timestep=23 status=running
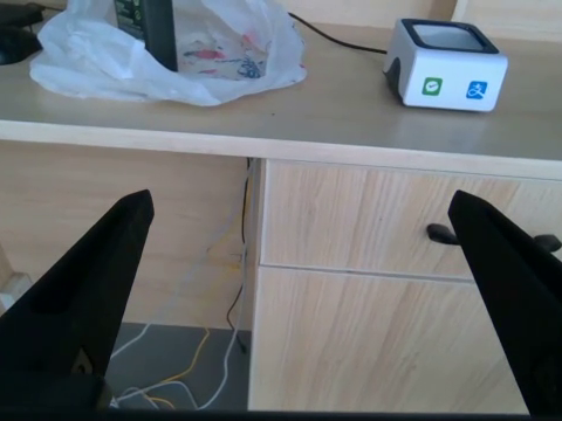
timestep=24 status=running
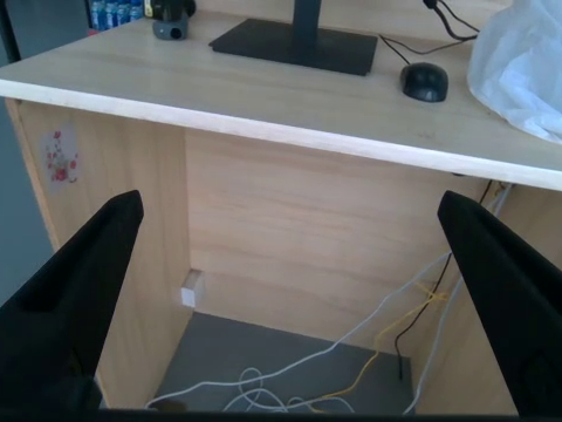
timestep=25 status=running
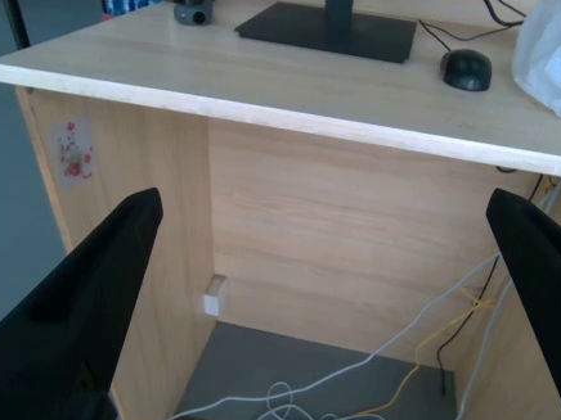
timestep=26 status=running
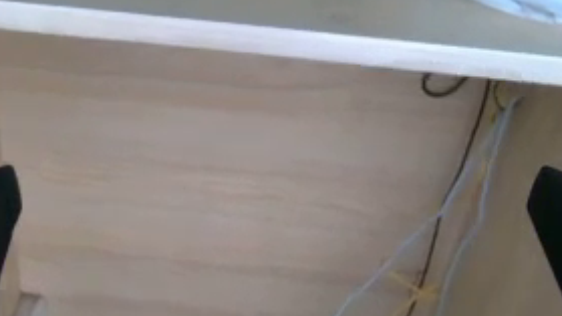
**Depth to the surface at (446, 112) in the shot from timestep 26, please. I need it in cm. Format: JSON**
{"estimate_cm": 93.2}

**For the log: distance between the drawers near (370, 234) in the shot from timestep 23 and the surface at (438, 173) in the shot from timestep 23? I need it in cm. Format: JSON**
{"estimate_cm": 9.1}

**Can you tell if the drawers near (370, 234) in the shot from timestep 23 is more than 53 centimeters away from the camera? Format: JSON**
{"estimate": false}

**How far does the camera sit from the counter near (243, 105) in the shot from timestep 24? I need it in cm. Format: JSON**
{"estimate_cm": 39.0}

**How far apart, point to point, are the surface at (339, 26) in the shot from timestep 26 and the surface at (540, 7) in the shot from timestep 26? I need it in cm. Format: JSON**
{"estimate_cm": 14.7}

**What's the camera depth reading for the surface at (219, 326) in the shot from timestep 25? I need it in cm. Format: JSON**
{"estimate_cm": 123.4}

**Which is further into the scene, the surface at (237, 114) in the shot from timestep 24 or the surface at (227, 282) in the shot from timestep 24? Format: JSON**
{"estimate": "surface at (227, 282) in the shot from timestep 24"}

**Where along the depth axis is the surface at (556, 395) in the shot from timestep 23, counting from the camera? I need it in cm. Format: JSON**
{"estimate_cm": 7.9}

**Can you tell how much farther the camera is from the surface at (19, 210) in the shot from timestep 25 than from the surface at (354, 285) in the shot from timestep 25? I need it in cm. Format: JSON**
{"estimate_cm": 60.7}

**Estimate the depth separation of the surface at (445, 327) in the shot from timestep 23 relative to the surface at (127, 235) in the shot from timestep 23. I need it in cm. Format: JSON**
{"estimate_cm": 37.5}

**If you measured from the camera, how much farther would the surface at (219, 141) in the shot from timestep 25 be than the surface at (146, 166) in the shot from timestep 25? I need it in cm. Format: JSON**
{"estimate_cm": 22.4}

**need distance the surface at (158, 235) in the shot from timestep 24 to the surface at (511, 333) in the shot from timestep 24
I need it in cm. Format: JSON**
{"estimate_cm": 83.2}

